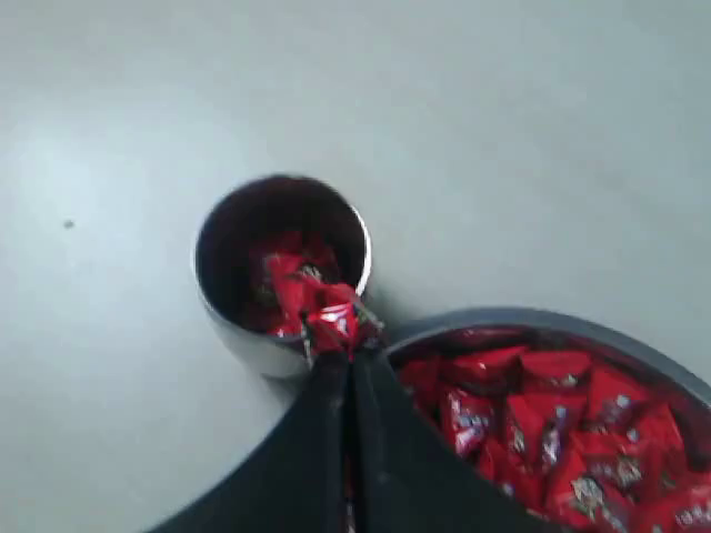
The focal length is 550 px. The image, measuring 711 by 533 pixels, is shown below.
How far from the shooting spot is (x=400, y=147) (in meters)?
0.312

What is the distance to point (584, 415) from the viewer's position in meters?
0.238

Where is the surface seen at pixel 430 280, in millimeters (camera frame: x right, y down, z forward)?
(40, 19, 282)

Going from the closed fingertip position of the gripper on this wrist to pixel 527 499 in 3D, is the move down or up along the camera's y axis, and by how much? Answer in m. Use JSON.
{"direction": "down", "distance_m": 0.073}

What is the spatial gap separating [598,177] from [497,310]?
120 millimetres

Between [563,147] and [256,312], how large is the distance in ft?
0.647

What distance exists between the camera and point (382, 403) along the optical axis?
91 millimetres

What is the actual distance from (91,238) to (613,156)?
0.289 meters

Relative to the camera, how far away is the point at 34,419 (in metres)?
0.253

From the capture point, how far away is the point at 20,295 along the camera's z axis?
275 millimetres

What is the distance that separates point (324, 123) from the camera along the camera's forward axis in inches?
12.51

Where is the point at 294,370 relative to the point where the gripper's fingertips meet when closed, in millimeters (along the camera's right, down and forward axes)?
(-24, 21, 110)

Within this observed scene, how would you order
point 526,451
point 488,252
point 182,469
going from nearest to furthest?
point 526,451 < point 182,469 < point 488,252

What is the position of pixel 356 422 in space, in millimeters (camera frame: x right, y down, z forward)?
(0, 32, 98)

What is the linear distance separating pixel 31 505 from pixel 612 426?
0.253m

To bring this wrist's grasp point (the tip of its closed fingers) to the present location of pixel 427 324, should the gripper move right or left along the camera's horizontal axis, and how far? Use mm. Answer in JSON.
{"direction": "right", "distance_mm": 32}

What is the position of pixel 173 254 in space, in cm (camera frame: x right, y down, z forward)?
(-9.3, 0.6, 28.5)

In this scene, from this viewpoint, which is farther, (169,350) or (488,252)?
(488,252)

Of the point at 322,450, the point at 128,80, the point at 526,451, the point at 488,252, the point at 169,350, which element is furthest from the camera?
the point at 128,80

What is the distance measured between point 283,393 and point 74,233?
0.457 feet

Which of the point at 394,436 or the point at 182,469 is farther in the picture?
the point at 182,469

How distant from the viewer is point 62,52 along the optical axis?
0.335m

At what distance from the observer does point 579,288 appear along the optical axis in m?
0.281

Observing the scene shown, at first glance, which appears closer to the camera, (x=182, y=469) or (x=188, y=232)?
(x=182, y=469)

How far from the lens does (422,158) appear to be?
1.016 ft

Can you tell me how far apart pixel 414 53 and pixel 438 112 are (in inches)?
1.77

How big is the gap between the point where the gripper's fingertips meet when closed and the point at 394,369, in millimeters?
116
